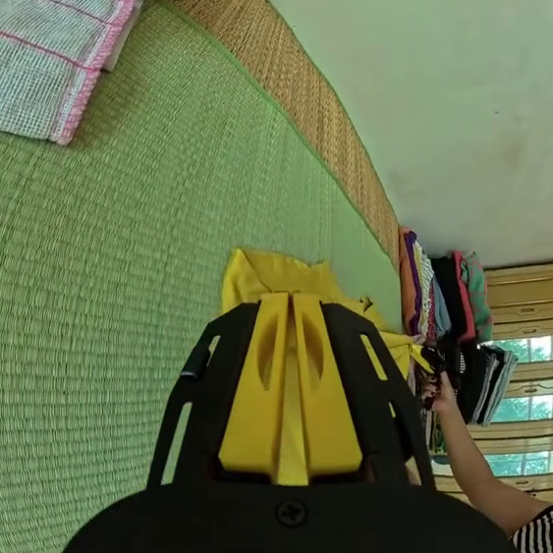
Q1. Taking 9 inches as the threshold, is the point at (111, 402) beyond it from the camera?
A1. No.

Q2. How far does the camera sit from the point at (170, 168)? Use inches. No need to be exact. Just the number.
A2. 9

Q3. Is the point at (446, 173) in excess of 20 inches from the lens?
A3. Yes.

